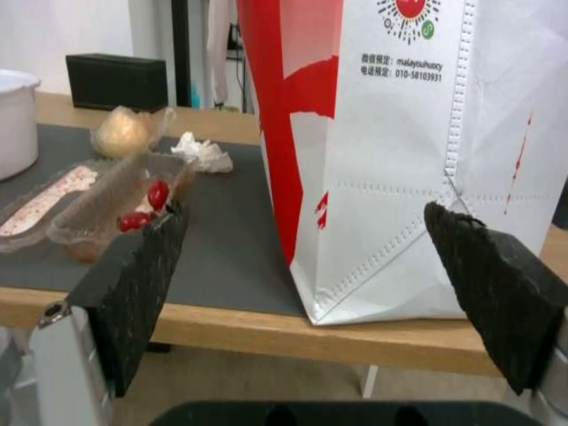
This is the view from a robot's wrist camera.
1. camera to the point at x=141, y=407 distance pls
Approximately 105.1 cm.
2. camera to the point at x=41, y=226 distance pls
Approximately 32.1 cm.
3. Range to the point at x=95, y=170?
Approximately 41.8 cm.
4. What depth does the camera see the point at x=545, y=193 at?
Approximately 25.2 cm.
5. So how far away from us is the point at x=549, y=323 in this picture?
Approximately 7.0 cm.
6. Distance between the point at x=95, y=170 and the point at x=439, y=169 please
Approximately 44.3 cm.
7. What depth does the camera see the point at x=439, y=169 at?
Approximately 23.3 cm.
8. Compute the norm of the vector from the point at x=70, y=57 to the point at x=41, y=226.
Approximately 54.7 cm.
